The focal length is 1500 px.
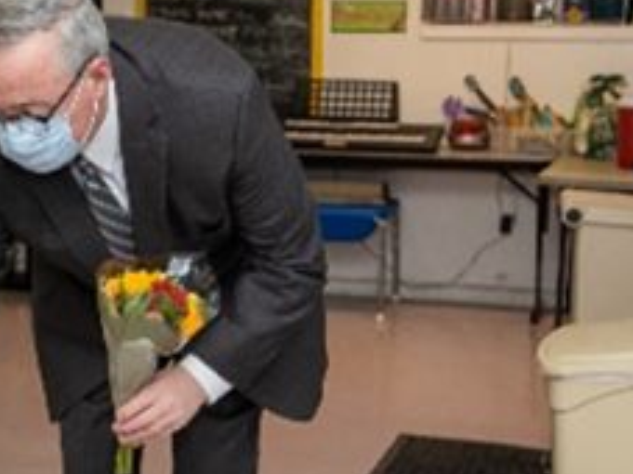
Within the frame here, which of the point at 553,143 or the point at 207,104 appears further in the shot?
the point at 553,143

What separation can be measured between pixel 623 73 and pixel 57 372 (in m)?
4.76

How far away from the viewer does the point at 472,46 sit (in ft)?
23.2

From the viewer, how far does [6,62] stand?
2095 mm

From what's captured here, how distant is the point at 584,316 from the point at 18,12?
3259mm

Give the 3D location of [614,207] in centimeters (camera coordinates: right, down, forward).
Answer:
(93, -9, 493)

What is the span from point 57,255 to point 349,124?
4693mm

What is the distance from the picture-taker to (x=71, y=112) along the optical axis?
7.24ft

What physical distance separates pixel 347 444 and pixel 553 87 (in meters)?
2.71

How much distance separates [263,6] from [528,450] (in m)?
3.10

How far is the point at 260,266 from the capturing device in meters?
2.50

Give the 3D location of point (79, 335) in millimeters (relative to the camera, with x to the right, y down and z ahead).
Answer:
(-417, 174, 2617)

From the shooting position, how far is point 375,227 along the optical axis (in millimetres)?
6809

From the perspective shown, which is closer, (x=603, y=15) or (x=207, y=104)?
(x=207, y=104)

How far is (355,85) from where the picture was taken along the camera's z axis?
7.22 metres

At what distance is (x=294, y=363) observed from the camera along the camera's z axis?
8.64ft

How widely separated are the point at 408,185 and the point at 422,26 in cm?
75

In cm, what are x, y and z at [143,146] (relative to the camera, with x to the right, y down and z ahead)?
(-27, -14, 234)

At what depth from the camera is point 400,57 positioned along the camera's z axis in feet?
23.5

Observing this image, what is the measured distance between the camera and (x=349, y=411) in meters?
5.28
